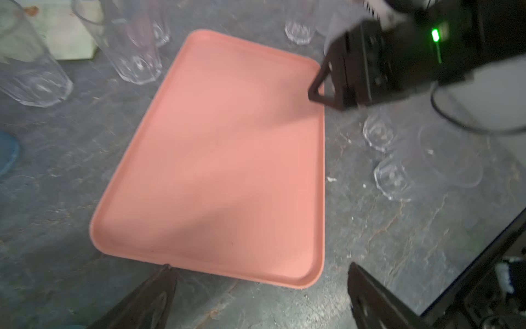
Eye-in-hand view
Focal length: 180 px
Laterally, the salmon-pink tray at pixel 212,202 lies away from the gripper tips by 6.1 centimeters to the left.
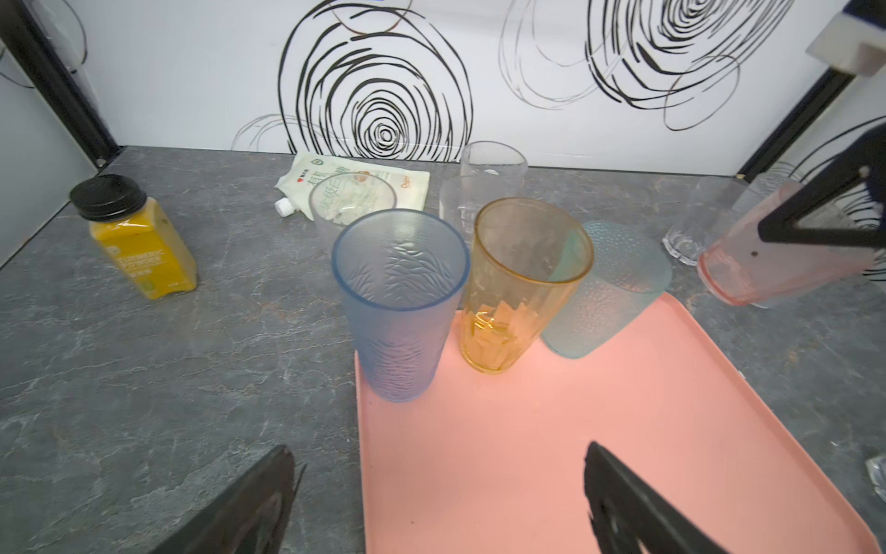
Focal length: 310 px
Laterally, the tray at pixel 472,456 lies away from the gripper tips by 2.8 centimeters to the right.
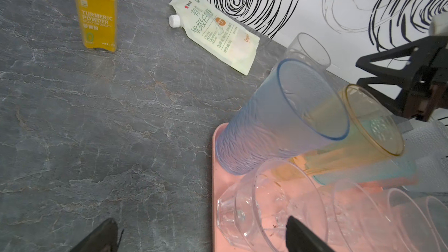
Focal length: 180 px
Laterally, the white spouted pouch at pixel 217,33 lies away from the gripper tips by 3.6 centimeters to the right.
